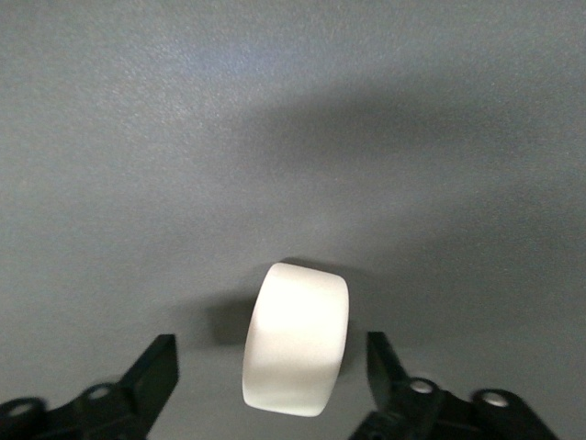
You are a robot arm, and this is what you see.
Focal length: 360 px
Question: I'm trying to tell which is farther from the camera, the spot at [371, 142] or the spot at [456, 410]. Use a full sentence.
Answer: Of the spot at [371, 142] and the spot at [456, 410], the one farther from the camera is the spot at [371, 142].

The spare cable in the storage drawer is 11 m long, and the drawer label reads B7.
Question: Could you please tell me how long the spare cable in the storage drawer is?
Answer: 11 m

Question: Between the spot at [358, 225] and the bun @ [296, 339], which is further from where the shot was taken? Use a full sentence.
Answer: Given the bun @ [296, 339] and the spot at [358, 225], the farther one from the lens is the spot at [358, 225].

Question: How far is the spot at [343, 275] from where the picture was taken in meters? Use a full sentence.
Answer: From the lens, the spot at [343, 275] is about 0.153m away.

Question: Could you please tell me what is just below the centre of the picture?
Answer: A pale, smooth, rounded object

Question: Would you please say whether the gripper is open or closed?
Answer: The gripper is open.

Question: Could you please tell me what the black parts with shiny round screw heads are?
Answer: They are the fingers of the gripper.

